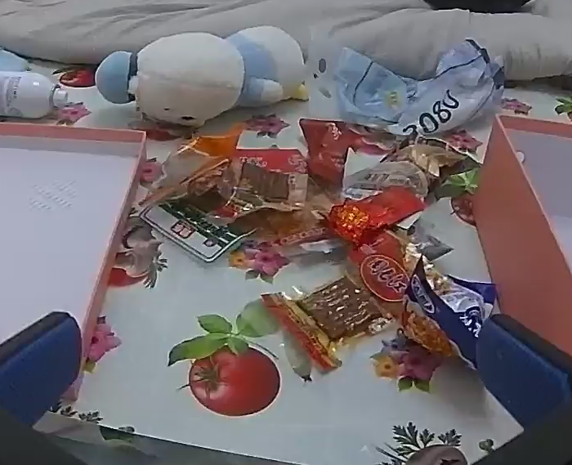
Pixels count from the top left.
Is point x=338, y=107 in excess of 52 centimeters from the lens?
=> yes
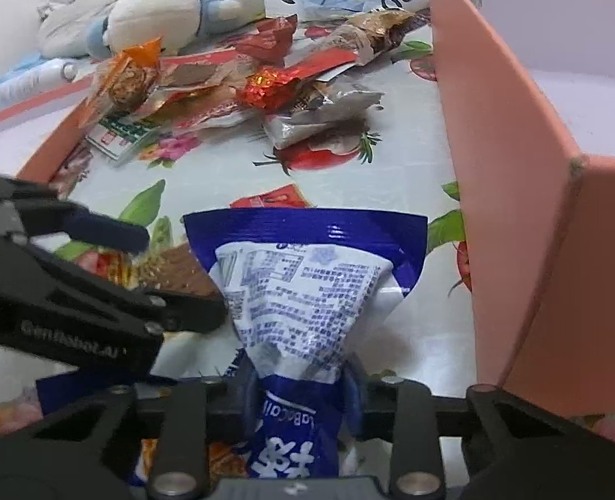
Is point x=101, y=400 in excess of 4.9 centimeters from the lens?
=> yes
